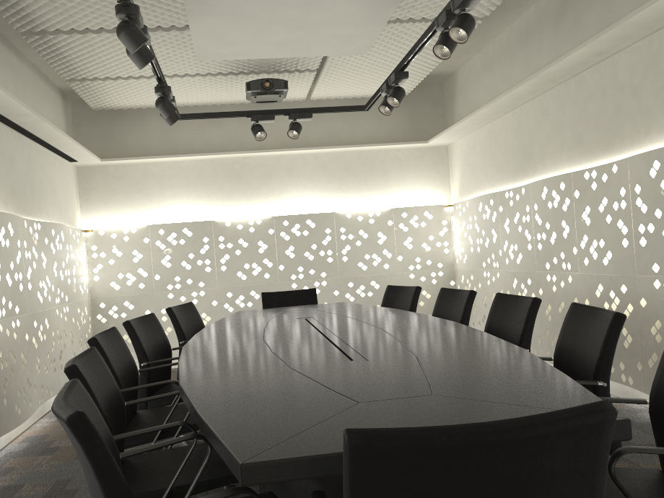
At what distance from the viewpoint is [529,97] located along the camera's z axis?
15.3 feet

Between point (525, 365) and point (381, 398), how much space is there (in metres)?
0.50

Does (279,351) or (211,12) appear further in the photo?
(211,12)

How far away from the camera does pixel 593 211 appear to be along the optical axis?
3.93 m

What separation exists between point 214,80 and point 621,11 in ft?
10.0

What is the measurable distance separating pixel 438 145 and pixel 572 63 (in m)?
2.75

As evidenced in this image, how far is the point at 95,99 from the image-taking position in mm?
5536

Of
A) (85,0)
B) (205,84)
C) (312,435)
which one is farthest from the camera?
(205,84)

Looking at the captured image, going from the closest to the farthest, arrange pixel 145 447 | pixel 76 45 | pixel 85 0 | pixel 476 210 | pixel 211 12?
pixel 145 447 → pixel 211 12 → pixel 85 0 → pixel 76 45 → pixel 476 210

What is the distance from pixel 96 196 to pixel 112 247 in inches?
21.5

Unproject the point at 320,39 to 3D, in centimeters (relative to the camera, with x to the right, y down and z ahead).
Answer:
(-6, -112, 343)

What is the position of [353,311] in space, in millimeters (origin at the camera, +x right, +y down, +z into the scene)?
(125, 368, 3769)

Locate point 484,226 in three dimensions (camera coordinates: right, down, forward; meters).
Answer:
(1.34, -0.20, 5.64)

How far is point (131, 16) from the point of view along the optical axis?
2.57m

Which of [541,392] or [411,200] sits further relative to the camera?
[411,200]

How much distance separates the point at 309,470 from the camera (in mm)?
1122

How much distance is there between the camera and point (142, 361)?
3.10m

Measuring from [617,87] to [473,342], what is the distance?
2232mm

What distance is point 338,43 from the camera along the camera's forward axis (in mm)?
3527

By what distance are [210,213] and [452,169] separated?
249cm

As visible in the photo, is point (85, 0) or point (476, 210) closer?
point (85, 0)

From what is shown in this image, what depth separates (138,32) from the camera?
2554 millimetres

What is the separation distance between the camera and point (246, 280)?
6175 millimetres
